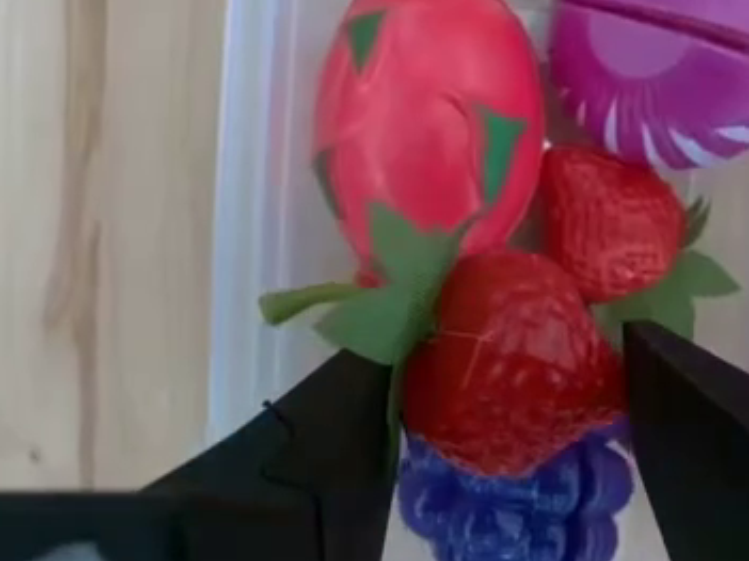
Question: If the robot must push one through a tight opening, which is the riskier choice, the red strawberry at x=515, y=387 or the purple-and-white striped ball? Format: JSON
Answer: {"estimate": "the purple-and-white striped ball"}

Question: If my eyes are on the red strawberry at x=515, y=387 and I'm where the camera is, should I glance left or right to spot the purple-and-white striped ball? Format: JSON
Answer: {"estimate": "right"}

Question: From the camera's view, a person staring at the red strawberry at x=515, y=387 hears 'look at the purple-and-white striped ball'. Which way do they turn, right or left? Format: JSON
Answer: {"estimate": "right"}

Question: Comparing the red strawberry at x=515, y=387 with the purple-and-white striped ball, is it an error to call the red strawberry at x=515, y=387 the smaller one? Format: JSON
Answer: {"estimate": "no"}

